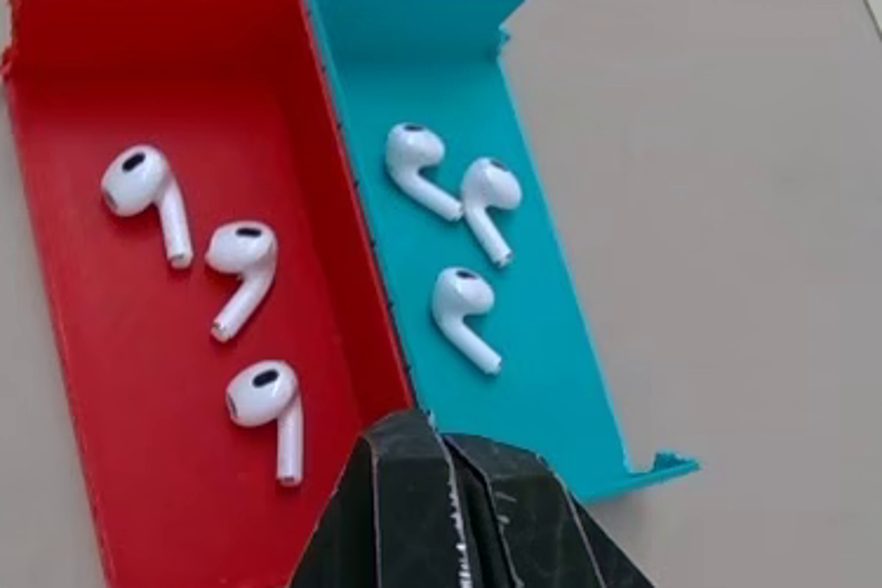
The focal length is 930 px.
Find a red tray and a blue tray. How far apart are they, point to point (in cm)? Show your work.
Red tray: at (203, 74), depth ≈ 25.5 cm
Blue tray: at (412, 50), depth ≈ 27.9 cm
Gap in the image plane ≈ 6.1 cm
Depth gap = 27.9 - 25.5 = 2.4 cm
Distance = sqrt(gap in the image plane^2 + depth gap^2) = sqrt(6.1^2 + 2.4^2) = 6.6 cm
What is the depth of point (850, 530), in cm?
29.4
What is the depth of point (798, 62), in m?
0.35
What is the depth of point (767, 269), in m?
0.32
